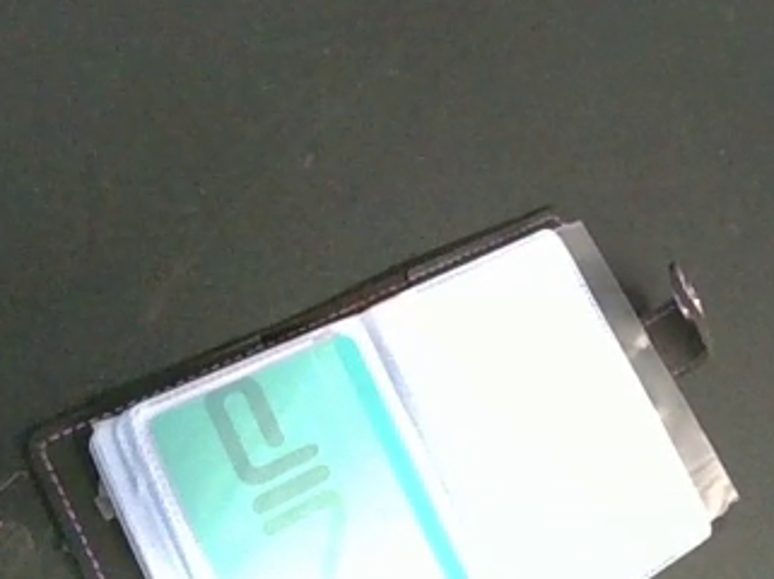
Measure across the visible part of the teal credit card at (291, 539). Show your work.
Physical size ≈ 5.3 cm
Edge pixels: (212, 573), (425, 483)
Size in the image = √((425 - 212)² + (573 - 483)²) = 231 px
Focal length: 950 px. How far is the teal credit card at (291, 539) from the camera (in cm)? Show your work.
Distance = focal length · physical size / size in the image = 950 · 5.3 / 231 = 21.8 cm
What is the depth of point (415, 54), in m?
0.279
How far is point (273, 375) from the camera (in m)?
0.222
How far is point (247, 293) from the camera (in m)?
0.239
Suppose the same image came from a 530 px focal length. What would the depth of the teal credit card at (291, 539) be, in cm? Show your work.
Distance = focal length · physical size / size in the image = 530 · 5.3 / 231 = 12.2 cm
